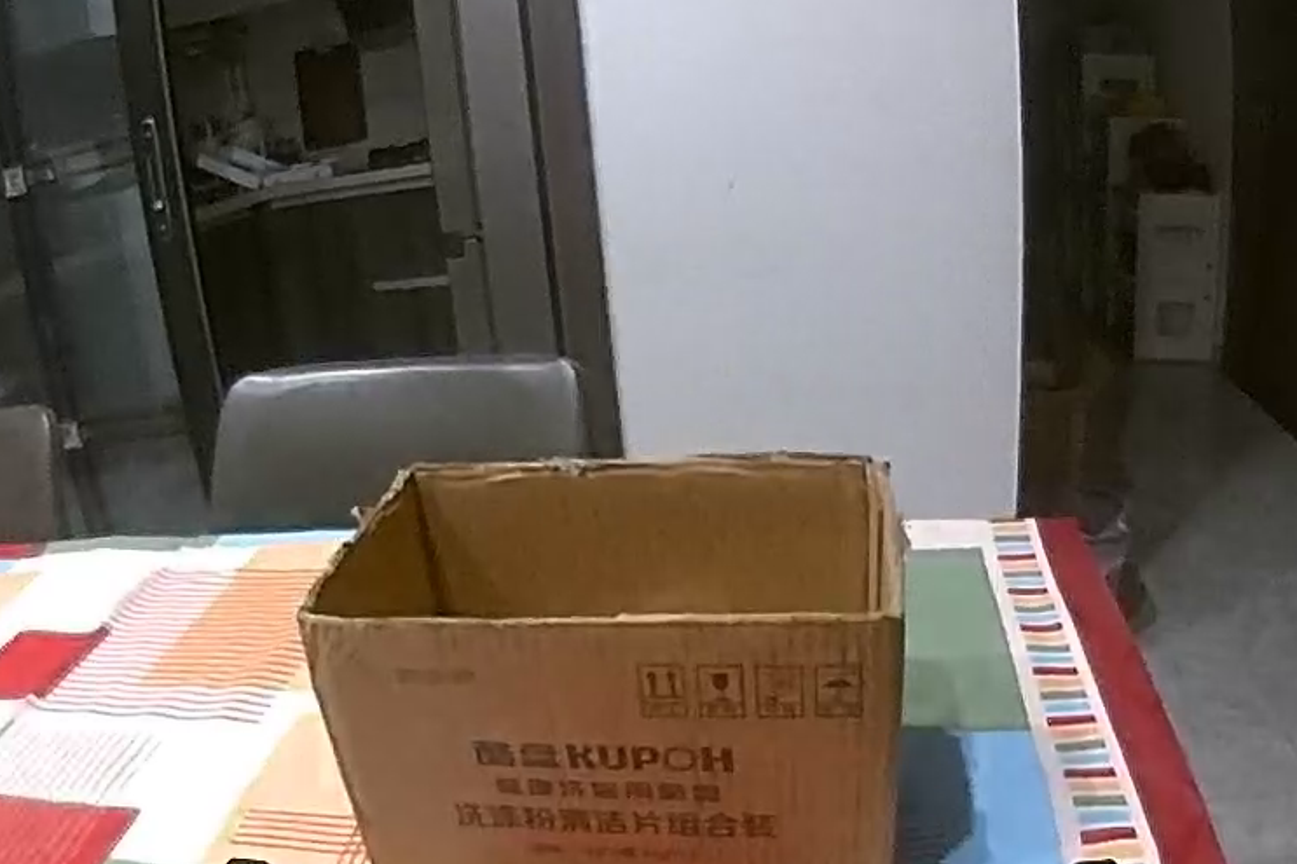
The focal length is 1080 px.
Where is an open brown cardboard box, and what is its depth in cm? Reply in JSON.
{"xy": [622, 709], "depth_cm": 40.5}
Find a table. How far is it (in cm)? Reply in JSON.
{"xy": [1107, 690], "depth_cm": 57.2}
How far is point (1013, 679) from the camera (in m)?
0.594
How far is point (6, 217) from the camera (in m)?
1.675
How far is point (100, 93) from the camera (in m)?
1.552
